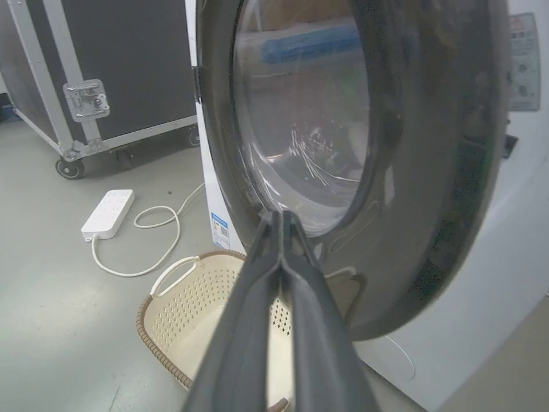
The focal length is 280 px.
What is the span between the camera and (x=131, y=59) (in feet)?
3.365

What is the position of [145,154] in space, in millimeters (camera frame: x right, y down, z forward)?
(-591, -237, 1333)

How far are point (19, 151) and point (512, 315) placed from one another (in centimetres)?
188.2

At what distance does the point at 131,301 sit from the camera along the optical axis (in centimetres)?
67.1

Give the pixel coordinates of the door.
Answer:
(423,143)

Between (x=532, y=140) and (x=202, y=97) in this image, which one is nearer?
(x=532, y=140)

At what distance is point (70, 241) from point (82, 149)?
0.355 metres

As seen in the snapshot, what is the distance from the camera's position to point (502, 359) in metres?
0.542

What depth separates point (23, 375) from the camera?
1.689 ft

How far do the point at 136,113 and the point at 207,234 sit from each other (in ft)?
1.947

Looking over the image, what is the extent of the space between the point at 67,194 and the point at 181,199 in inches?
17.35

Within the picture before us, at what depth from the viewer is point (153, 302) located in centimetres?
51.1

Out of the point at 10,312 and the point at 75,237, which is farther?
the point at 75,237

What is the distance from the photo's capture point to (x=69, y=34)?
0.871m

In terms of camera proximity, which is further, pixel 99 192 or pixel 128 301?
pixel 99 192

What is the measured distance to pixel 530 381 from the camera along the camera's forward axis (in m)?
0.503

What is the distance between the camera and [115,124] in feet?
3.489

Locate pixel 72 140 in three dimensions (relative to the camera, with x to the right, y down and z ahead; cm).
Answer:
(-69.1, -22.5, 98.1)
